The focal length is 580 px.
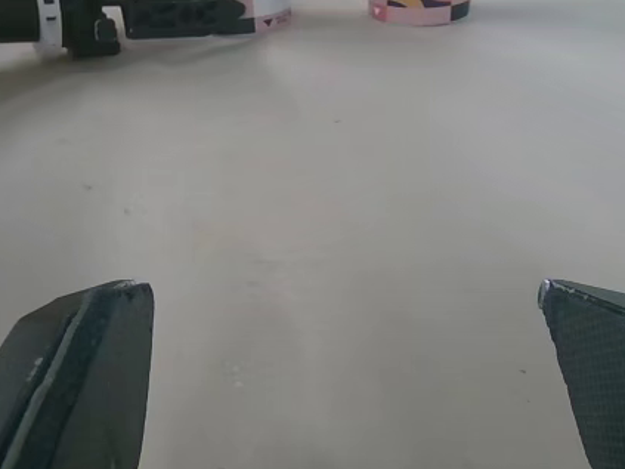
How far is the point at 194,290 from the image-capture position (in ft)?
0.56

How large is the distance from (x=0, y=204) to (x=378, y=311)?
147 mm

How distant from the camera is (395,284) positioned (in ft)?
0.55

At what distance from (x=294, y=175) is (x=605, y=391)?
15.0 cm

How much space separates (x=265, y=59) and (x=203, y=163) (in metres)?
0.12

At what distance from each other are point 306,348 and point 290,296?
2.0 centimetres

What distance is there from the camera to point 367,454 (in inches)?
4.89

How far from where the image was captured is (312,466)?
0.403 ft

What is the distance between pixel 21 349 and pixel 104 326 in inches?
0.40

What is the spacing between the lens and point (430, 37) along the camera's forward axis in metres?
0.34

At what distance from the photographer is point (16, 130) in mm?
259

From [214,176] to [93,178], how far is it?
4.8 centimetres

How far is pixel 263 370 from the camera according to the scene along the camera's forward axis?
0.14 m

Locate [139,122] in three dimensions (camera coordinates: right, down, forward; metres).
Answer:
(-0.079, -0.051, 0.261)

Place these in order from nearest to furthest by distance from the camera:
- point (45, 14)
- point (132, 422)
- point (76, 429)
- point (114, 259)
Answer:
point (76, 429) < point (132, 422) < point (114, 259) < point (45, 14)

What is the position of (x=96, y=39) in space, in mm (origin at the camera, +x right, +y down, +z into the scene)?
(-126, -114, 333)

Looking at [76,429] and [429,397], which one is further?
[429,397]

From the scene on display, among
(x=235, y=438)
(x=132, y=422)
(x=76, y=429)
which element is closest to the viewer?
(x=76, y=429)

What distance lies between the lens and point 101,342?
7.2cm

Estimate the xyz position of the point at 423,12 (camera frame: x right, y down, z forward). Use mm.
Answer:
(67, -135, 355)

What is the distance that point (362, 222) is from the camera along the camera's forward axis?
19.4cm

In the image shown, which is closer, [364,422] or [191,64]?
[364,422]

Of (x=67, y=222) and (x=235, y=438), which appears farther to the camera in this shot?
(x=67, y=222)
